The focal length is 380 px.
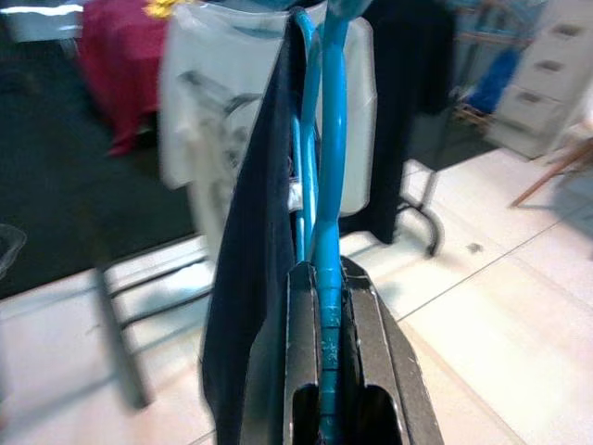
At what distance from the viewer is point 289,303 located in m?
0.077

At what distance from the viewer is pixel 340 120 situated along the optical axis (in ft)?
0.297

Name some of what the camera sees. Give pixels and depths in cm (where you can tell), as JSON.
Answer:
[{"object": "blue hanger", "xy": [327, 184]}, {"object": "white shirt", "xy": [199, 102], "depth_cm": 71.4}]

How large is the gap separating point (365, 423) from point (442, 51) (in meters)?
0.886

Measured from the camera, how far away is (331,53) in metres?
0.093

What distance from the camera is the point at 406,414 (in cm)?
6.1

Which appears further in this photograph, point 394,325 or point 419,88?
point 419,88

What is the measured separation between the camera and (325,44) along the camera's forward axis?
0.306 feet

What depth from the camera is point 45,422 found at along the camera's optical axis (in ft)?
2.624

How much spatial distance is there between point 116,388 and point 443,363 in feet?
2.611

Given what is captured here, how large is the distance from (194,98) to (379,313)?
2.366 ft

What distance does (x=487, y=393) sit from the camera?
905 millimetres

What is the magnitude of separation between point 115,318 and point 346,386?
3.210 ft

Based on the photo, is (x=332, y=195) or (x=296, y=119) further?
(x=296, y=119)

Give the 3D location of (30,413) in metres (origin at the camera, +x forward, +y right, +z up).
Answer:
(0.811, -0.584, -0.416)

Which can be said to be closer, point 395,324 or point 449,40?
point 395,324

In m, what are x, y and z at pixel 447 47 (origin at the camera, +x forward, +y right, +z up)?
(0.799, 0.317, 0.370)

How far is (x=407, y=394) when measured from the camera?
6.4 cm
